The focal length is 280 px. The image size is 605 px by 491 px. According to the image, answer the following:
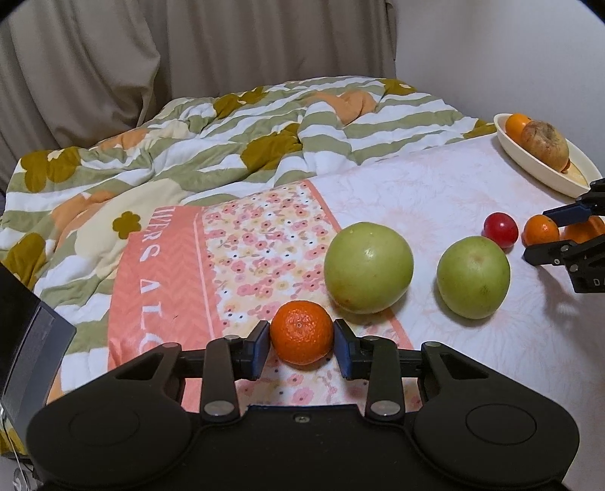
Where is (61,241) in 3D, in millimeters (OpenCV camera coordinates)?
(-598, -55, 507)

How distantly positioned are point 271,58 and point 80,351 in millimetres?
1323

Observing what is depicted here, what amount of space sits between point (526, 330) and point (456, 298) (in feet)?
0.242

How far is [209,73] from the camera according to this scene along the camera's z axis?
1019 millimetres

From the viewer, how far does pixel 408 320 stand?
17.1 centimetres

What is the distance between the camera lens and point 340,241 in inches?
6.25

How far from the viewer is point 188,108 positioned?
0.887 m

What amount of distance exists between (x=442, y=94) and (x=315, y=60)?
2.070 feet

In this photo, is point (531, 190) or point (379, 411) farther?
point (531, 190)

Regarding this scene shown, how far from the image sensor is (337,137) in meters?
0.625

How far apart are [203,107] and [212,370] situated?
1.053 m

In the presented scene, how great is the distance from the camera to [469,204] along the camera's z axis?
9.16 inches

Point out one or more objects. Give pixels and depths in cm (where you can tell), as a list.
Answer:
- rumpled striped floral quilt (189, 136)
- small orange mandarin (301, 332): 13.9 cm

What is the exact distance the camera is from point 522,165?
258 millimetres

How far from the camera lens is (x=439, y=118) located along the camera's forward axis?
0.727 m

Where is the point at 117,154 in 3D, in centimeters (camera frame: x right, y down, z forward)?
(-56.8, -33.4, 68.3)

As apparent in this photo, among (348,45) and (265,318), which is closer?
(265,318)

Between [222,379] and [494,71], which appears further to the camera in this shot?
[494,71]
